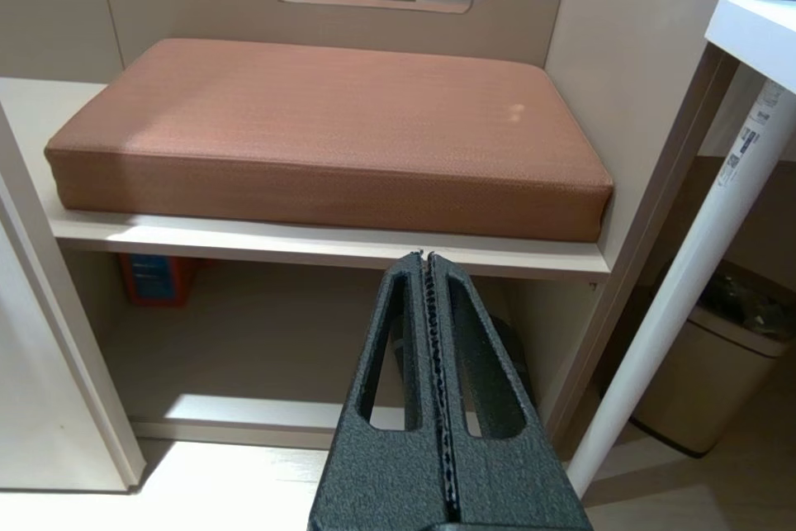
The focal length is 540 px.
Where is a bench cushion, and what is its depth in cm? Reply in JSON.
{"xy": [338, 125], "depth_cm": 70.2}
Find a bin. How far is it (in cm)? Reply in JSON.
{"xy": [713, 376], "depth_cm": 84.5}
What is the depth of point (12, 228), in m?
0.530
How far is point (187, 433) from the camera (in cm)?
90.8
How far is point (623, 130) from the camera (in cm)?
63.5
